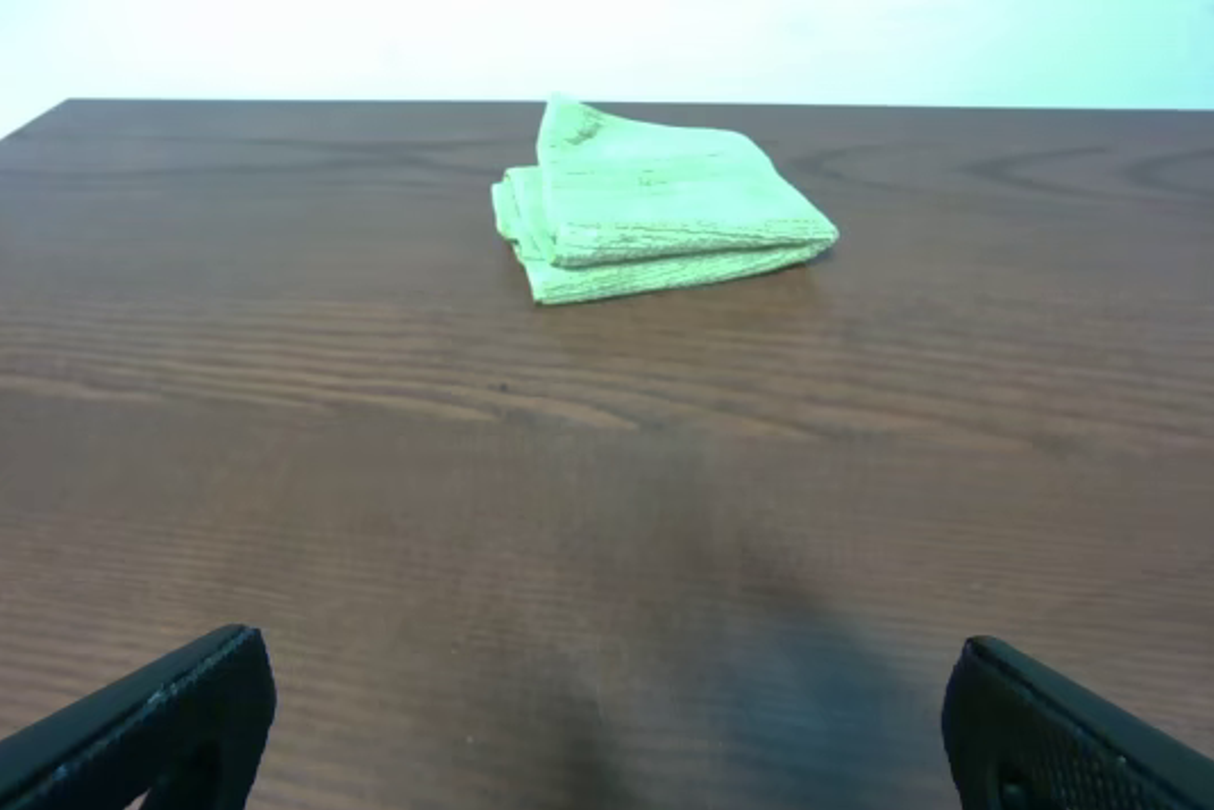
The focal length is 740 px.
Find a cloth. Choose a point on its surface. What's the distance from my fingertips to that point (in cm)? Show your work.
Where the fingertips would meet: pixel (594, 670), depth ≈ 9.5 cm
Cloth: pixel (650, 207), depth ≈ 37.5 cm
Forward = object depth − fingertip depth = 37.5 − 9.5 = 28.0 cm
Right of the fingertips ≈ 2.5 cm
Down from the fingertips ≈ -13.7 cm
Distance = √(forward² + right² + down²) = √(28.0² + 2.5² + (-13.7)²) = 31.3 cm
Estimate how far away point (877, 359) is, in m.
0.340
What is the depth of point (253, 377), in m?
0.345
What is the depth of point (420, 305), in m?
0.381
